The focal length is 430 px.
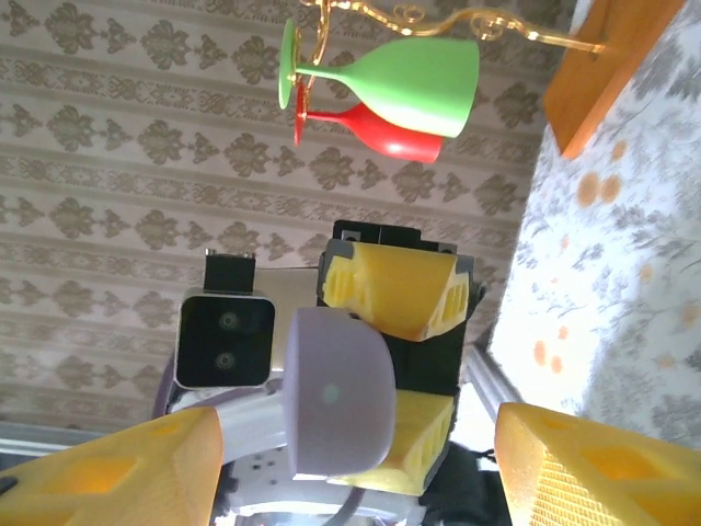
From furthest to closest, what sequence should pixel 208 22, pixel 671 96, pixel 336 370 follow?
pixel 208 22, pixel 671 96, pixel 336 370

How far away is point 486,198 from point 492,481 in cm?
43.1

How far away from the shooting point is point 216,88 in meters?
0.649

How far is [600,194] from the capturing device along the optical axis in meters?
0.449

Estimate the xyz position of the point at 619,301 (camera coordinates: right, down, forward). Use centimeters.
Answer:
(25.1, 3.7, 40.0)

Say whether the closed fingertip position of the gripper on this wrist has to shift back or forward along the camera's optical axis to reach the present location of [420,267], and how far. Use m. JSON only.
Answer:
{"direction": "forward", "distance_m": 0.038}

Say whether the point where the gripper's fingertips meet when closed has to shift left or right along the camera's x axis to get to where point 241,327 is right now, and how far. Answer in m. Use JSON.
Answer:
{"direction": "left", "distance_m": 0.050}

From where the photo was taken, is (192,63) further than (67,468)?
Yes

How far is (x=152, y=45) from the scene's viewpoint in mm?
631

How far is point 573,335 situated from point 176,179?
0.605 metres

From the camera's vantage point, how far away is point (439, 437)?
0.503ft

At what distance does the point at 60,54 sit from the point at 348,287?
2.377 ft

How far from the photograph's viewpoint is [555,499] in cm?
6.8

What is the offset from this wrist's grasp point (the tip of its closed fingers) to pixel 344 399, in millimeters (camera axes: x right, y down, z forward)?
(-3, -5, 4)

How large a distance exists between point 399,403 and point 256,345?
0.072m

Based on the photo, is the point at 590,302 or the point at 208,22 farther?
the point at 208,22

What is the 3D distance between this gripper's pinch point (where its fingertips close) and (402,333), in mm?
35

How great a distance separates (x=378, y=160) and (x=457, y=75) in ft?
1.067

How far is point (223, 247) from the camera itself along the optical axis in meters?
0.713

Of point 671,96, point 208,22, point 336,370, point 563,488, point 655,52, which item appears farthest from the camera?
point 208,22

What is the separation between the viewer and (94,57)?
0.632 meters

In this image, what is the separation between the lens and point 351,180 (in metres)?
0.690

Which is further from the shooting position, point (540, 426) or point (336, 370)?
point (336, 370)

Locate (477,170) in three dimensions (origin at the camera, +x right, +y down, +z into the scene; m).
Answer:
(0.200, -0.149, 0.691)

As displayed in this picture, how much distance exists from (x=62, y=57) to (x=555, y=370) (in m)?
0.805

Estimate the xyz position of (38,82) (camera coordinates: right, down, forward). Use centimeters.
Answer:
(-47.5, -27.1, 63.8)

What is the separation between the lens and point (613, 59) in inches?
16.96
